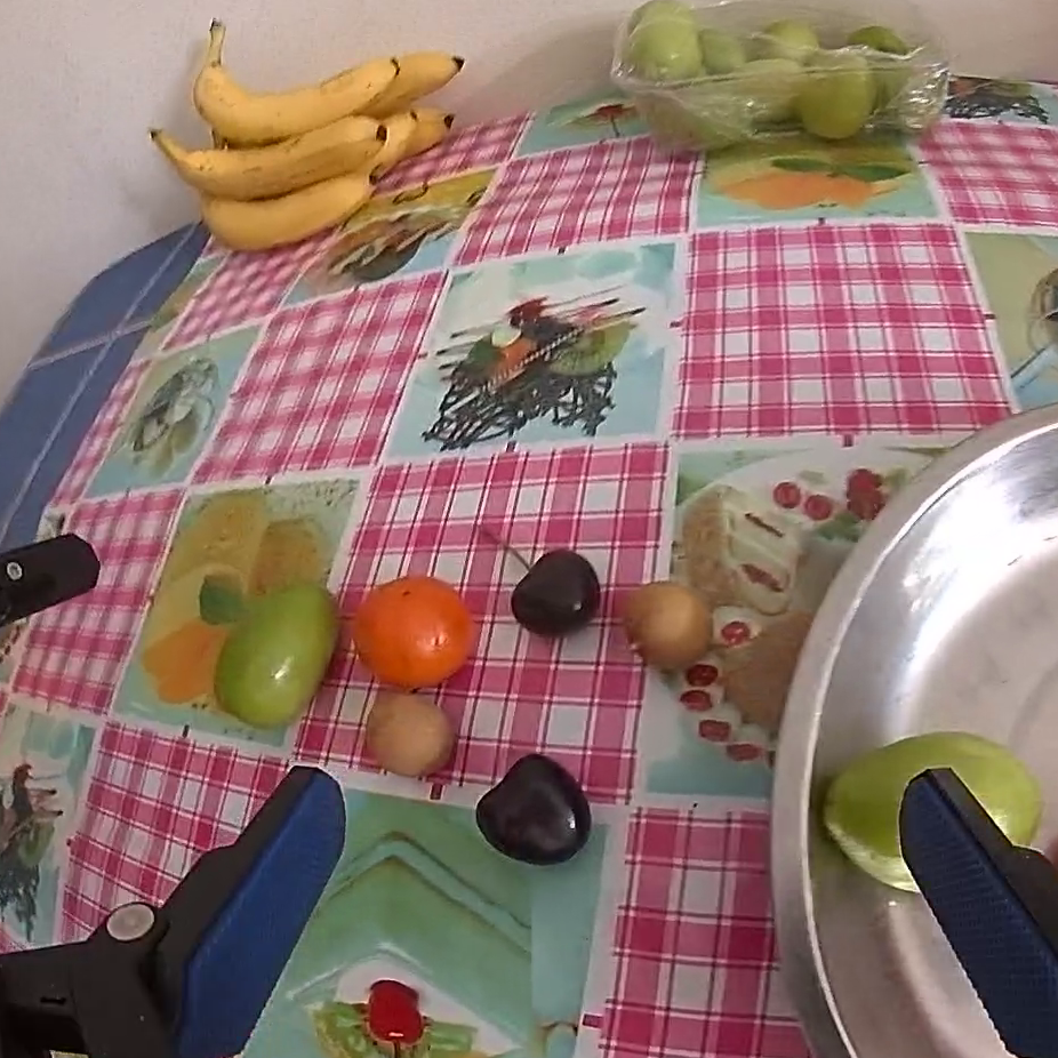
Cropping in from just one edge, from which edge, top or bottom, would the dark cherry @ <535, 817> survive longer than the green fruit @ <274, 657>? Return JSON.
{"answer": "top"}
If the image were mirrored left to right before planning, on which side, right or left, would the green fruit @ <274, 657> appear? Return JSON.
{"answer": "right"}
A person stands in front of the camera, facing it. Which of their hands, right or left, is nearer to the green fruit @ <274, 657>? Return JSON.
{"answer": "right"}
